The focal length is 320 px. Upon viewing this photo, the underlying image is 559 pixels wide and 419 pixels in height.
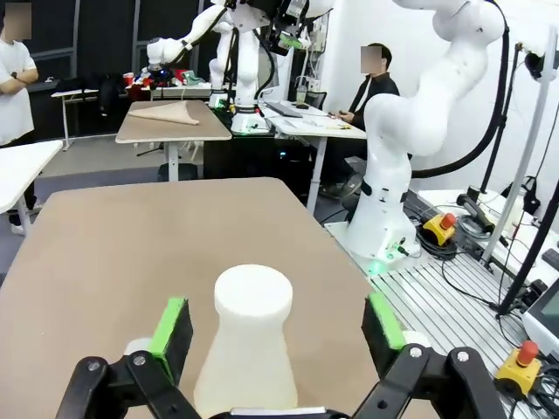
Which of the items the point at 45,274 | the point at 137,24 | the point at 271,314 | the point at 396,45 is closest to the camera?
the point at 271,314

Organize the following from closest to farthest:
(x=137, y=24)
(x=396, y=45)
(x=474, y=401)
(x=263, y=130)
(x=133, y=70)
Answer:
(x=474, y=401), (x=263, y=130), (x=396, y=45), (x=137, y=24), (x=133, y=70)

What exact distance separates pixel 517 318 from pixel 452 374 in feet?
2.525

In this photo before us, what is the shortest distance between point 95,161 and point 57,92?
3.739 feet

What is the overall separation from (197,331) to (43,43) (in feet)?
15.794

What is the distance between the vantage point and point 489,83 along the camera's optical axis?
195.5cm

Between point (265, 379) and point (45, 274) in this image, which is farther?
point (45, 274)

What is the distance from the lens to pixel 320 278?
49.1 centimetres

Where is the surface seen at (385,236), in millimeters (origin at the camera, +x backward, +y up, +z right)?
(-731, -51, 258)

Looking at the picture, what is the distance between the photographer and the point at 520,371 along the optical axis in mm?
396

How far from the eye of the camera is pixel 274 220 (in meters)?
0.633

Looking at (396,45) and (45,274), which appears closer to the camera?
(45,274)

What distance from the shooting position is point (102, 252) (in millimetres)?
475

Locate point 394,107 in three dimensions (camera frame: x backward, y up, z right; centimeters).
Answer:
(-61.2, 22.6, 24.4)

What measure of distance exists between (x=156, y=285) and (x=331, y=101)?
4.361 metres

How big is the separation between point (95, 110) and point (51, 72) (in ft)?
3.052

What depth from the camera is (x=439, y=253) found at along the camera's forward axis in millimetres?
812

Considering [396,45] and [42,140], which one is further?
[42,140]

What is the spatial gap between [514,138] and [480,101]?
0.425m

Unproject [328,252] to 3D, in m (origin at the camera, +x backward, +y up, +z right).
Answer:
(-0.554, -0.067, 0.089)

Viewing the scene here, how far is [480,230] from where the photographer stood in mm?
858

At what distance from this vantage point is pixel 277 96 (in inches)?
123.70

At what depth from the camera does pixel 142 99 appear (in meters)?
3.338
